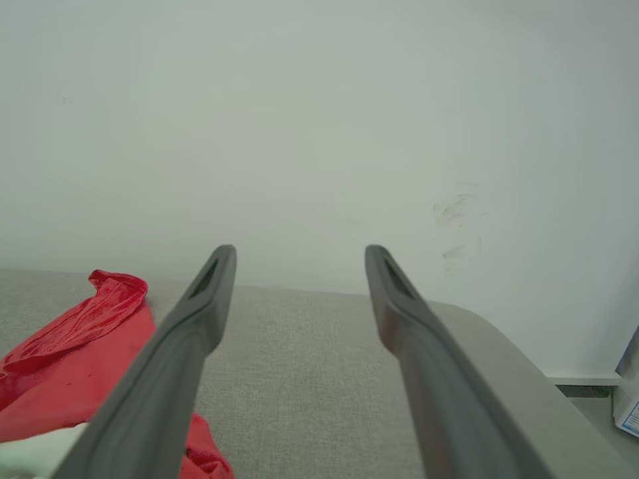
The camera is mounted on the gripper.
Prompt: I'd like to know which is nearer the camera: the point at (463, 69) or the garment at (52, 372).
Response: garment at (52, 372)

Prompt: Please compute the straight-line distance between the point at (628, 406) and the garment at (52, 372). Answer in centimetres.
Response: 124.2

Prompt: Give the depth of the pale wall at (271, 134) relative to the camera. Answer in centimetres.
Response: 58.6

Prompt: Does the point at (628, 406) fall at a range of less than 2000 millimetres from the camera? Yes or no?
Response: Yes.

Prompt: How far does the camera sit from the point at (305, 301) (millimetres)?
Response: 472

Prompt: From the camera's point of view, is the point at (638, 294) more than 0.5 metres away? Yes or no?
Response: Yes.

